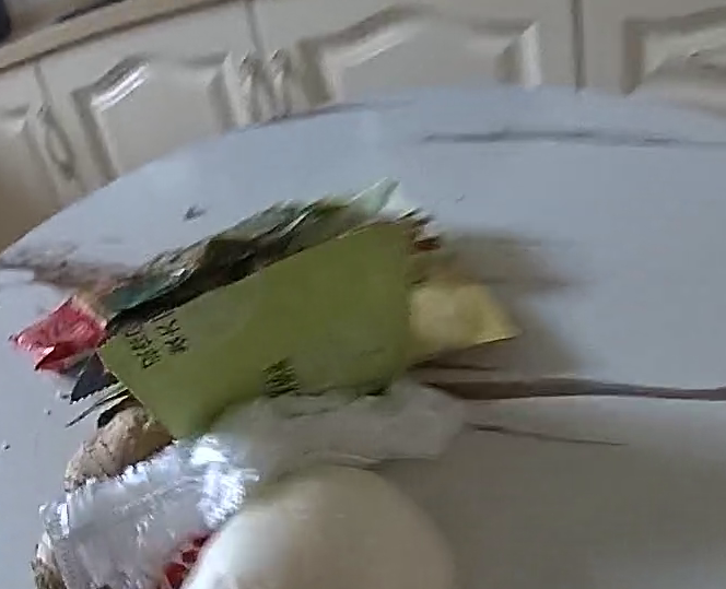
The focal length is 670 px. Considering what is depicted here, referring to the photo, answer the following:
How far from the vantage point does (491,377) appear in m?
0.21

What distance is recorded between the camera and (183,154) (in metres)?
0.46

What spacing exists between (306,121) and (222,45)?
49.5 centimetres

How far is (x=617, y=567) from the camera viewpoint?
0.489 feet

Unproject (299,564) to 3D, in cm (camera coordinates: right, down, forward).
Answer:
(-1.4, 5.8, 13.8)

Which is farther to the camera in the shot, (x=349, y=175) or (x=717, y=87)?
(x=717, y=87)

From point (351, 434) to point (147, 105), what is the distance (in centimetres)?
90.8

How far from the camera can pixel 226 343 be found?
0.521 ft

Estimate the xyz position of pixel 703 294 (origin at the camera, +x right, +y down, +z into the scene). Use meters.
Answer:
(0.127, -0.004, 0.232)

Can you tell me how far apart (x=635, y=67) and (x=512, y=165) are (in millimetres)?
496

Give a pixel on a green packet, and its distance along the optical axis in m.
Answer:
(289, 345), 0.170 m

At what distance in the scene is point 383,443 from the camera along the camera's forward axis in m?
0.19

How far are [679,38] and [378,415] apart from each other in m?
0.70

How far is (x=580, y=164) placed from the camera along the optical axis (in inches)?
13.15

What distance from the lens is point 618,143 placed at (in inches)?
13.82

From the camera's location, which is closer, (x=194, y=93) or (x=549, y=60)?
(x=549, y=60)

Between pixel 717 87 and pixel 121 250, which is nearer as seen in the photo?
pixel 121 250

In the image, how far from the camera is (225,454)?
15.9cm
